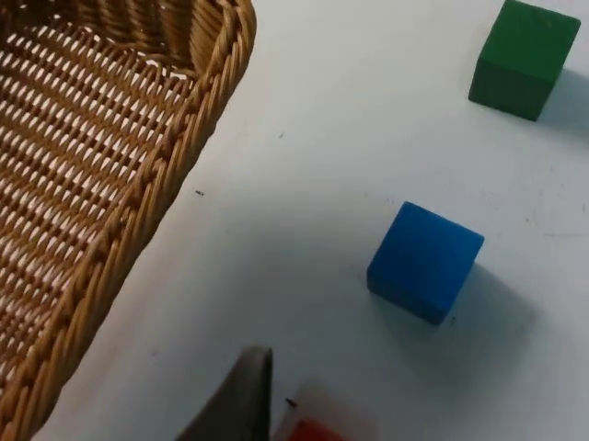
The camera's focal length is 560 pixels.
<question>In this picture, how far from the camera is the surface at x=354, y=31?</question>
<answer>17 inches</answer>
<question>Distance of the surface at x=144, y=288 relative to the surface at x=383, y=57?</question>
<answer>10 inches</answer>
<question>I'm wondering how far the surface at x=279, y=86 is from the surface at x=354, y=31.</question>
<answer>3 inches</answer>
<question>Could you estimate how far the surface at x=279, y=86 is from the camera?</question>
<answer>17 inches</answer>
